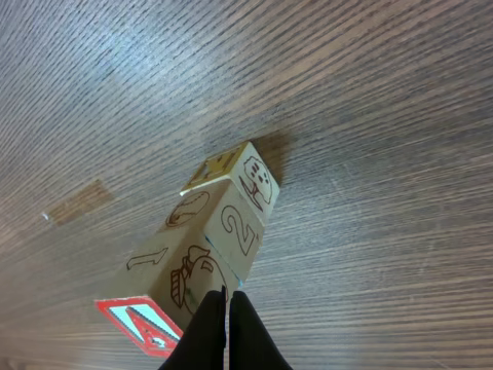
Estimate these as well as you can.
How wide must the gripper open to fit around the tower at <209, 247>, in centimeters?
3.7
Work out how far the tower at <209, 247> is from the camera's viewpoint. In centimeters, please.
11.4
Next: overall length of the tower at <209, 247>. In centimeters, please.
9.2
